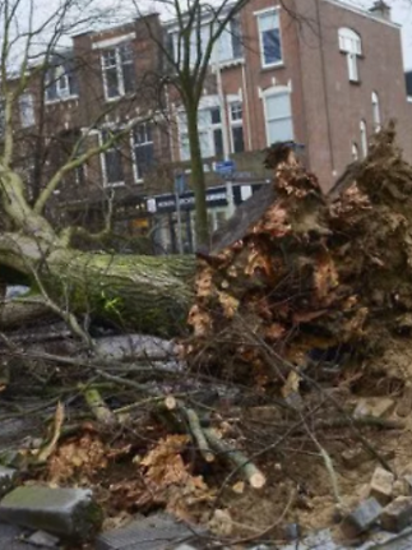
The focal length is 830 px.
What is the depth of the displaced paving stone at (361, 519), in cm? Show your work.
Opposite edges: (344, 534), (379, 503)
Real span ≈ 21.6 cm
Span in pixels = √((379 - 344)² + (534 - 503)²) = 47 px
Depth = focal length × real span / span in pixels = 830 × 21.6 / 47 = 381.4 cm
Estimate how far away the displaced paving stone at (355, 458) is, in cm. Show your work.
Opposite edges: (339, 457), (371, 457)
Real span ≈ 17.7 cm
Span in pixels = 371 - 339 = 32 px
Depth = focal length × real span / span in pixels = 830 × 17.7 / 32 = 459.1 cm
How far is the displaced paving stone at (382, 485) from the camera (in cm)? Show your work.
Opposite edges: (382, 467), (382, 504)
Real span ≈ 18.0 cm
Span in pixels = 504 - 467 = 37 px
Depth = focal length × real span / span in pixels = 830 × 18.0 / 37 = 403.8 cm
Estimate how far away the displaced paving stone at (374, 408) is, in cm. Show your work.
Opposite edges: (354, 407), (394, 407)
Real span ≈ 25.0 cm
Span in pixels = 394 - 354 = 40 px
Depth = focal length × real span / span in pixels = 830 × 25.0 / 40 = 518.8 cm
